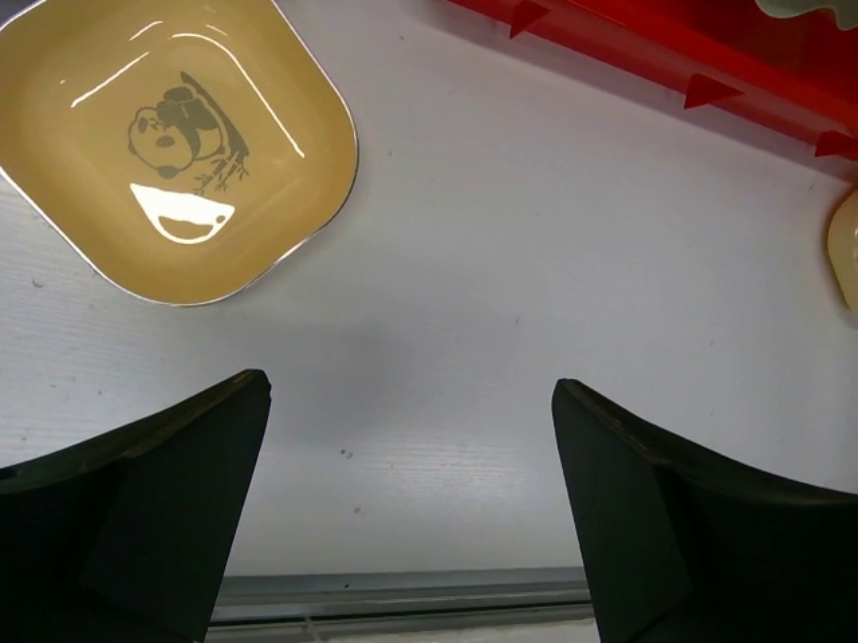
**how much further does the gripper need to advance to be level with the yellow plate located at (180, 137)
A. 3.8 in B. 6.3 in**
B

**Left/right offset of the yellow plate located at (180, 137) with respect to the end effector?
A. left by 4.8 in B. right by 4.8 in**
A

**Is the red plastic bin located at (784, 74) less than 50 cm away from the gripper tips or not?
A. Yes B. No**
A

